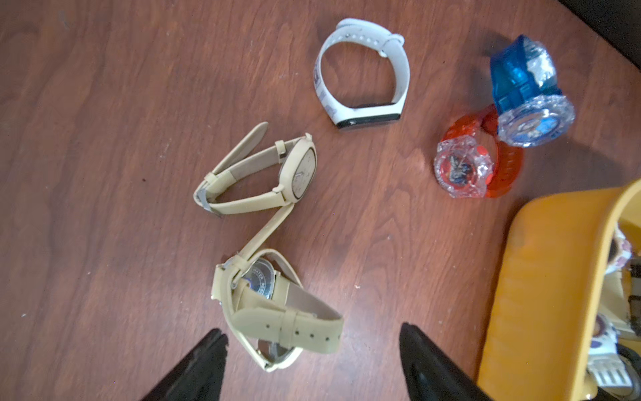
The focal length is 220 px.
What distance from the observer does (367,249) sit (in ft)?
0.548

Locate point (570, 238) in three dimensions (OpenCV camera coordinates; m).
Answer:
(0.166, 0.021, 0.146)

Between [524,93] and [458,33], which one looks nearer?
[524,93]

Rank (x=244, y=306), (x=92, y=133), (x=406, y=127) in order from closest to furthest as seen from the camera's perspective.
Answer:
(x=244, y=306) < (x=92, y=133) < (x=406, y=127)

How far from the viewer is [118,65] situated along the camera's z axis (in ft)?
0.438

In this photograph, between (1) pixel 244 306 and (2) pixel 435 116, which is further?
(2) pixel 435 116

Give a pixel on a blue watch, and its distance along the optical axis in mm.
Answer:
(530, 104), 141 mm

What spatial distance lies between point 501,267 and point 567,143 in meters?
0.129

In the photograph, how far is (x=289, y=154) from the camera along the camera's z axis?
0.400 feet

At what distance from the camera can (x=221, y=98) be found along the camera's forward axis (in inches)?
5.65

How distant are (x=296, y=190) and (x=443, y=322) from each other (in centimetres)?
16.0

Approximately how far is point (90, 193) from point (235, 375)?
0.459 feet

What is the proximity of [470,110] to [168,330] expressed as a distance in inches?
10.46

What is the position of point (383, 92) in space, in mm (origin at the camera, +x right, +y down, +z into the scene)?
(49, -76, 166)

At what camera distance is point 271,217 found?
15.1cm

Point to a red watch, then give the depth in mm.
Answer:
(464,167), 152 mm

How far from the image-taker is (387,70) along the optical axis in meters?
0.166

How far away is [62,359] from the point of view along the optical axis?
131 mm

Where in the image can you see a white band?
[361, 73]

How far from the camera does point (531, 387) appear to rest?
14.4cm
